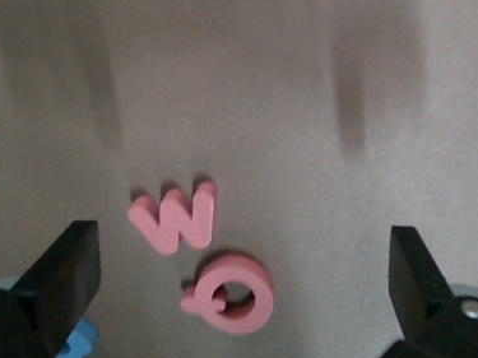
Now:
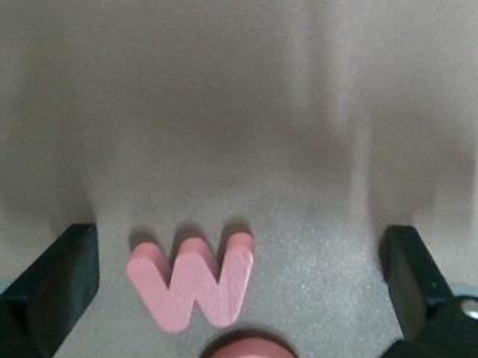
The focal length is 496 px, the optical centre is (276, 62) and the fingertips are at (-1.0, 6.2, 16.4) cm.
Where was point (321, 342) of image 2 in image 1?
[279, 248]
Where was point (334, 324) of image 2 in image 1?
[288, 230]
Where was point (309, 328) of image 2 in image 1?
[269, 238]
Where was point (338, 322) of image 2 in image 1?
[292, 228]
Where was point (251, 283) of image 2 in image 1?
[219, 213]
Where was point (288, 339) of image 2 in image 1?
[253, 252]
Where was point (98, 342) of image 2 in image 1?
[116, 268]
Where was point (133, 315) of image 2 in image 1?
[142, 247]
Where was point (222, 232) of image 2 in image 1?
[193, 183]
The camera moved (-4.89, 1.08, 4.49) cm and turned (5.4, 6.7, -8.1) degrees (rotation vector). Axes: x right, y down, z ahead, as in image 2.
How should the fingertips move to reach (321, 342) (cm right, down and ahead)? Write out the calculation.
In image 1: (279, 248)
Lens distortion: small
Corrected for the turn = (279, 248) rotated by (-5.4, -6.7, 8.1) degrees = (189, 300)
Shift in x = 189 - 321 = -132 px
Pixels from centre = 189 - 276 = -87 px
Depth = (focal length * move right - pixels from centre * move ahead) / shift = (496 * (-4.89) - (-87) * 4.49) / (-132) = (-2425.44 - (-390.63)) / (-132) = -2034.81 / (-132) = 15.4 cm
Right of the camera = (x - centre x) * depth / focal length = (321 - 276) * 15.4 / 496 = 1.4 cm
Down from the camera = (y - centre y) * depth / focal length = (342 - 62) * 15.4 / 496 = 8.7 cm
From the fingertips = (right, down, depth) - fingertips = (1.4, 8.7, 15.4) - (-1.0, 6.2, 16.4) = (2.4, 2.5, -1.0) cm
Between the fingers? no
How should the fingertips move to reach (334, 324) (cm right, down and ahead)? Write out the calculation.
In image 1: (288, 230)
Lens distortion: small
Corrected for the turn = (288, 230) rotated by (-5.4, -6.7, 8.1) degrees = (201, 281)
Shift in x = 201 - 334 = -133 px
Pixels from centre = 201 - 276 = -75 px
Depth = (focal length * move right - pixels from centre * move ahead) / shift = (496 * (-4.89) - (-75) * 4.49) / (-133) = (-2425.44 - (-336.75)) / (-133) = -2088.69 / (-133) = 15.7 cm
Right of the camera = (x - centre x) * depth / focal length = (334 - 276) * 15.7 / 496 = 1.8 cm
Down from the camera = (y - centre y) * depth / focal length = (324 - 62) * 15.7 / 496 = 8.3 cm
From the fingertips = (right, down, depth) - fingertips = (1.8, 8.3, 15.7) - (-1.0, 6.2, 16.4) = (2.8, 2.1, -0.7) cm
Between the fingers? no
